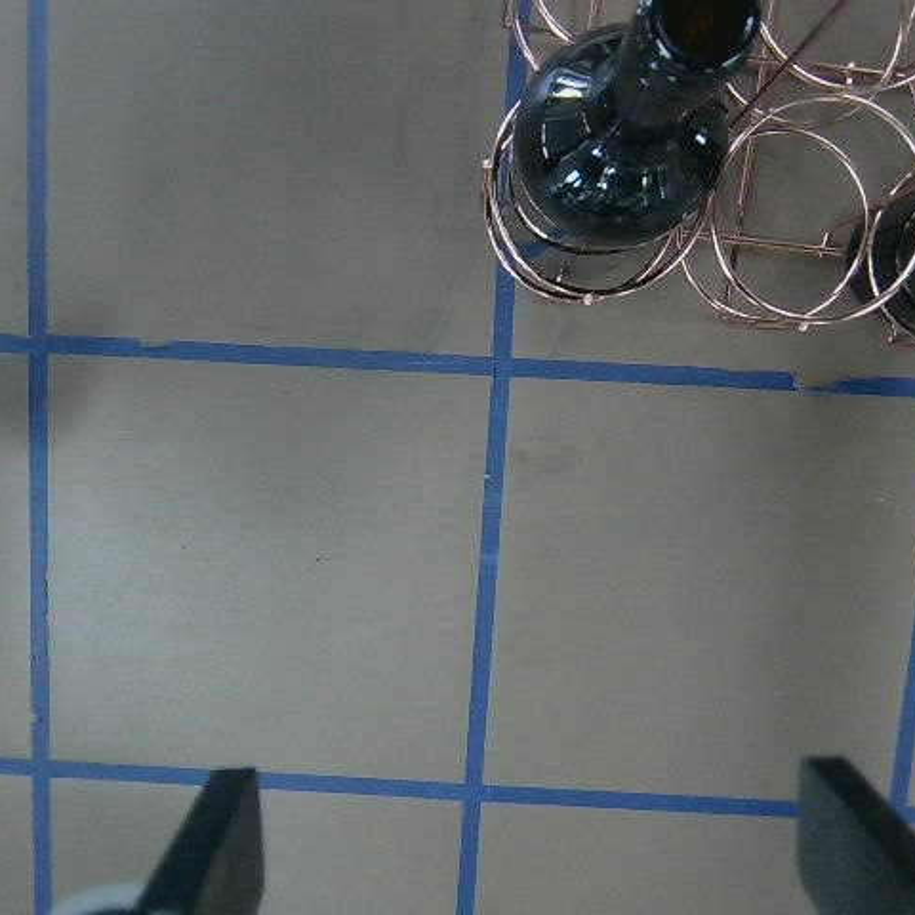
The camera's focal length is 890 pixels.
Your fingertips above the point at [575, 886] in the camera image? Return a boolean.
true

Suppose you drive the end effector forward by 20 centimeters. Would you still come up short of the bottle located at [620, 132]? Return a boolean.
false

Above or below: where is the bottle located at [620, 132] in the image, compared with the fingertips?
above

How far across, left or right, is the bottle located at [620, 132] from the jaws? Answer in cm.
3.6 centimeters to the right

